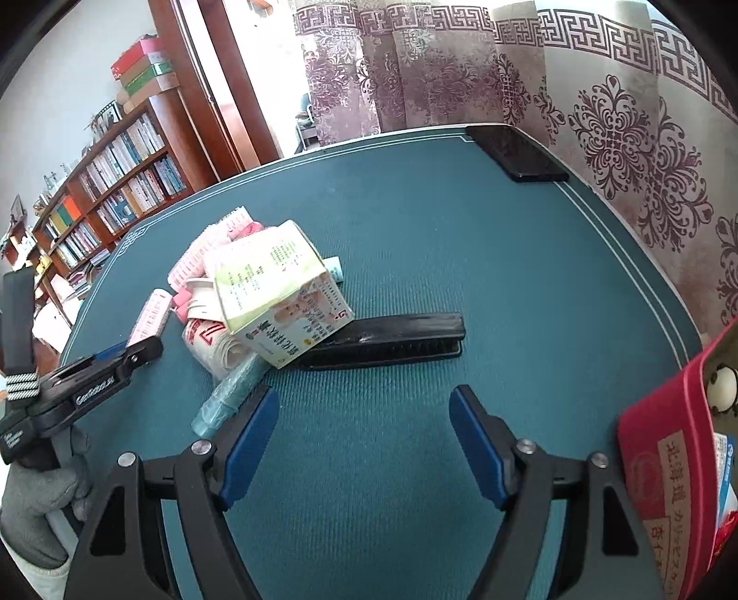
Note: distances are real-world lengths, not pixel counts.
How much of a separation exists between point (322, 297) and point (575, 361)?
0.146m

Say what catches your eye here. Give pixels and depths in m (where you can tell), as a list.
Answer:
- black comb (392, 342): 0.145 m
- pale blue tube (230, 393): 0.149 m
- black phone (517, 153): 0.269 m
- red box (669, 466)
- yellow-and-white medicine box (276, 296): 0.113 m

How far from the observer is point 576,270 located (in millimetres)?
166

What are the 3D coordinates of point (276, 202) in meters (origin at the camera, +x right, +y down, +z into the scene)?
(-0.104, -0.131, 0.306)

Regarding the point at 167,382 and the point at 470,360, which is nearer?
the point at 470,360

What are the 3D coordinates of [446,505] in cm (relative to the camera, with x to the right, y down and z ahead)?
(3.8, 8.9, 10.8)

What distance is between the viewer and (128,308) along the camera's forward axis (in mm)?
264

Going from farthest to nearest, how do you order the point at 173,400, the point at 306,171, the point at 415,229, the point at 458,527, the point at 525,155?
the point at 306,171
the point at 525,155
the point at 415,229
the point at 173,400
the point at 458,527

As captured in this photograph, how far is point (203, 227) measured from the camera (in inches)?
12.70

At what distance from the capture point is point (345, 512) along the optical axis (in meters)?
0.115

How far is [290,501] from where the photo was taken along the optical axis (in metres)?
0.122

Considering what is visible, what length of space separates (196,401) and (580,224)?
1.132 ft

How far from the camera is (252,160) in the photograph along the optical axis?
1.285 m

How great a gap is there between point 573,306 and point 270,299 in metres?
0.180

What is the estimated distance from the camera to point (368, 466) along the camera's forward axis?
0.417 ft

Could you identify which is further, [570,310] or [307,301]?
[570,310]

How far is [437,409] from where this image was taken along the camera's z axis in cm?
13.7
